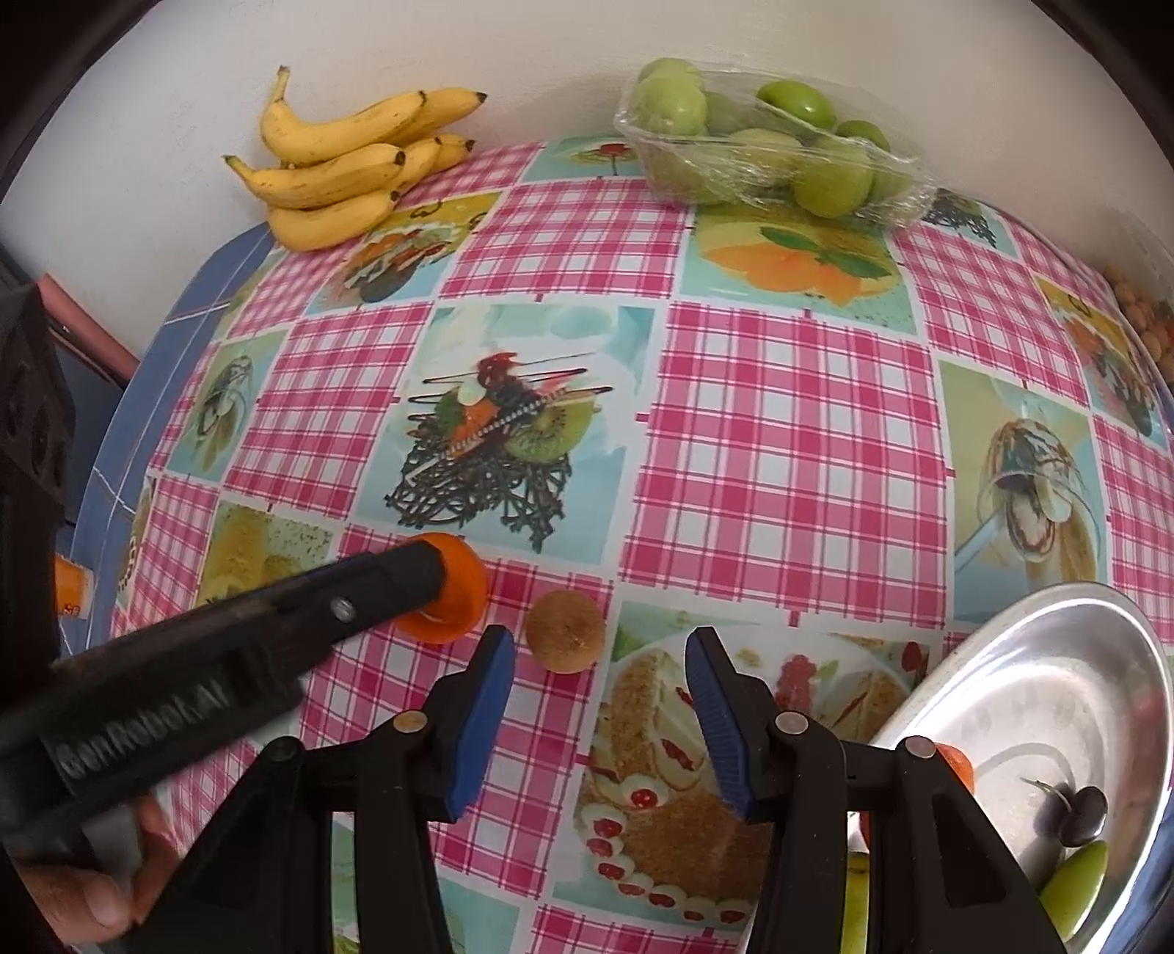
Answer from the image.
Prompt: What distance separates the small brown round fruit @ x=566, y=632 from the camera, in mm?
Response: 131 millimeters

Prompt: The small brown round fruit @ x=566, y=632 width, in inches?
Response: 1.0 inches

